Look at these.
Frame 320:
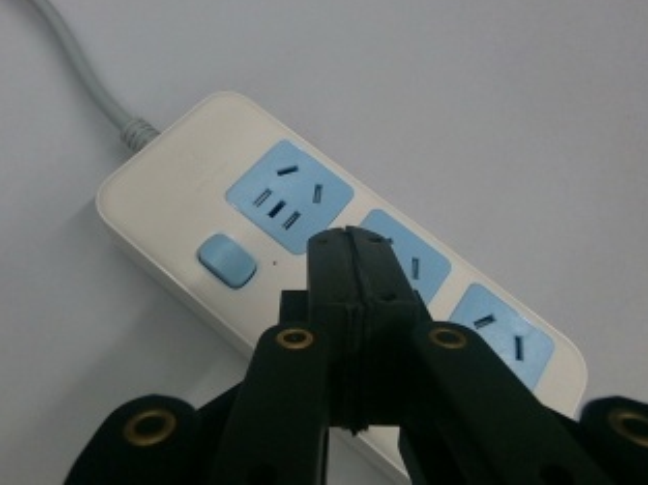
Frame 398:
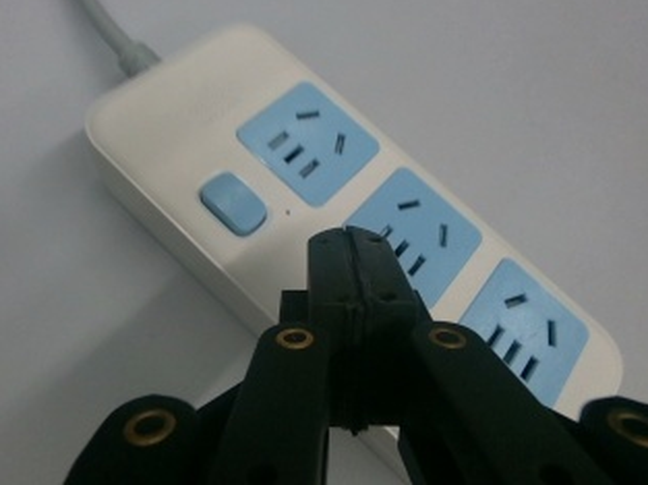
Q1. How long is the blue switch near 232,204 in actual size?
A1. About 18 millimeters.

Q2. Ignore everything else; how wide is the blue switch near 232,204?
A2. About 12 millimeters.

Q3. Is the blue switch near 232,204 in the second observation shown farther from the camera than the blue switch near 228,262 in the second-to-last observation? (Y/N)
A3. N.

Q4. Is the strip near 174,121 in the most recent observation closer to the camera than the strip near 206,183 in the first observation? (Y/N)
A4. Y.

